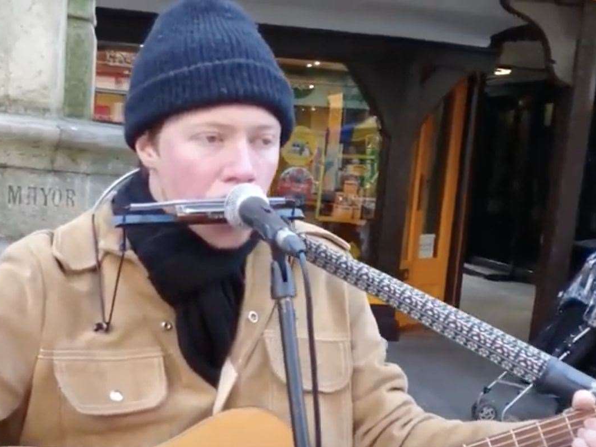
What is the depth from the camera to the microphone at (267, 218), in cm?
136.6
